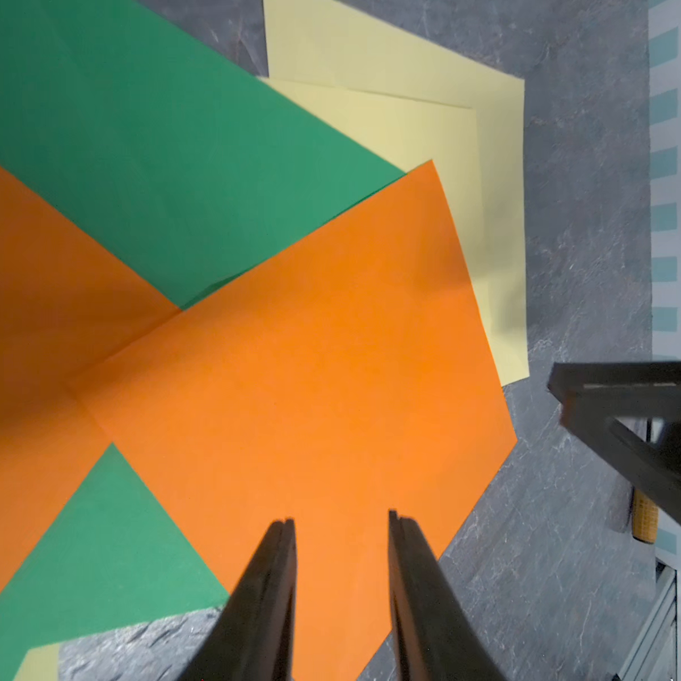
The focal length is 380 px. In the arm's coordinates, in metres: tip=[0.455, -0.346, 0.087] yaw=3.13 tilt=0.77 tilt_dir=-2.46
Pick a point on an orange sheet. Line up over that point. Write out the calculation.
Orange sheet: at (310, 400)
Where the gripper would land: (233, 466)
Error right in the picture ~ 0.036 m
Error up in the picture ~ 0.021 m
Picture right, in the arm's axes = (cos(yaw), sin(yaw)) = (cos(3.13), sin(3.13)) = (-1.000, 0.012)
Picture up, in the arm's axes = (-sin(yaw), cos(yaw)) = (-0.012, -1.000)
Move = error right * picture right + error up * picture up = 0.036 * (-1.000, 0.012) + 0.021 * (-0.012, -1.000) = (-0.036, -0.021) m
Target = tip + move = (0.455, -0.346) + (-0.036, -0.021) = (0.419, -0.367) m
Length of the move = sqrt((-0.036)**2 + (-0.021)**2) = 0.042 m
Lined up to begin with (within 0.02 m)? 0.042 >= 0.02, so no
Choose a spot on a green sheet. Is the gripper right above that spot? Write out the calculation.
Green sheet: at (181, 162)
Where the gripper would land: (233, 466)
Error right in the picture ~ -0.020 m
Error up in the picture ~ 0.106 m
Picture right, in the arm's axes = (cos(yaw), sin(yaw)) = (cos(3.13), sin(3.13)) = (-1.000, 0.012)
Picture up, in the arm's axes = (-sin(yaw), cos(yaw)) = (-0.012, -1.000)
Move = error right * picture right + error up * picture up = -0.020 * (-1.000, 0.012) + 0.106 * (-0.012, -1.000) = (0.019, -0.106) m
Target = tip + move = (0.455, -0.346) + (0.019, -0.106) = (0.474, -0.452) m
Length of the move = sqrt(0.019**2 + (-0.106)**2) = 0.108 m
Lined up (within 0.02 m)? 0.108 >= 0.02, so no
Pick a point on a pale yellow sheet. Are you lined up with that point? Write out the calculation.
Pale yellow sheet: at (328, 46)
Where the gripper would land: (233, 466)
Error right in the picture ~ 0.041 m
Error up in the picture ~ 0.166 m
Picture right, in the arm's axes = (cos(yaw), sin(yaw)) = (cos(3.13), sin(3.13)) = (-1.000, 0.012)
Picture up, in the arm's axes = (-sin(yaw), cos(yaw)) = (-0.012, -1.000)
Move = error right * picture right + error up * picture up = 0.041 * (-1.000, 0.012) + 0.166 * (-0.012, -1.000) = (-0.043, -0.166) m
Target = tip + move = (0.455, -0.346) + (-0.043, -0.166) = (0.412, -0.512) m
Length of the move = sqrt((-0.043)**2 + (-0.166)**2) = 0.171 m
Lined up (within 0.02 m)? 0.171 >= 0.02, so no
